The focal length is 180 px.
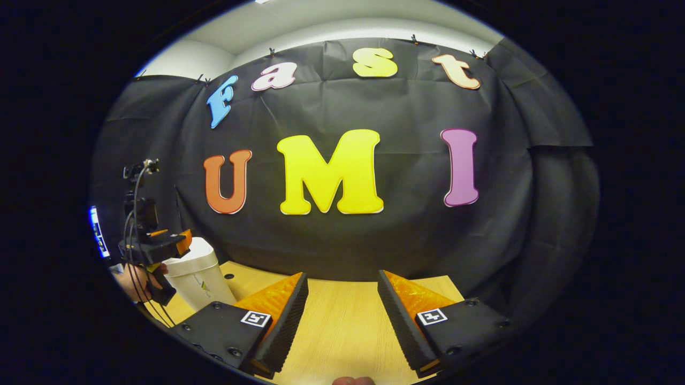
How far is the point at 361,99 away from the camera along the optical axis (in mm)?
540

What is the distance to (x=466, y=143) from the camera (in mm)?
476

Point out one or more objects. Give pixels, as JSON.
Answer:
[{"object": "white desktop garbage bin", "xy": [198, 278]}]

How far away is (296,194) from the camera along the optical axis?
0.571 meters

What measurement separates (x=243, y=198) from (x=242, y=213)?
2.73 inches

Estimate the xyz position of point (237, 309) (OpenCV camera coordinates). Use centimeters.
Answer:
(-6.2, 7.3, 6.4)

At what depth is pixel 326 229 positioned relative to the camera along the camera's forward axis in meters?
0.575

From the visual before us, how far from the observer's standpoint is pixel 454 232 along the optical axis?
536 millimetres

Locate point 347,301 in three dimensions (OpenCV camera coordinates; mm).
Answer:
(10, 424, 521)

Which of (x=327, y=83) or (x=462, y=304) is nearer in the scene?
(x=462, y=304)

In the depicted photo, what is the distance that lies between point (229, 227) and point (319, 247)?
0.412 metres

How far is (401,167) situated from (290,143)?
1.292 feet

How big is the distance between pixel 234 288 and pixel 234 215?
1.180 ft

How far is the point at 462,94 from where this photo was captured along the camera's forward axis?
490mm

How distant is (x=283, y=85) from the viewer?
566 mm

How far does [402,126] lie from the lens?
0.522 meters

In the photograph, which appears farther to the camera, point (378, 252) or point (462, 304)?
point (378, 252)

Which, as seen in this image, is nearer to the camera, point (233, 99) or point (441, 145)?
point (441, 145)
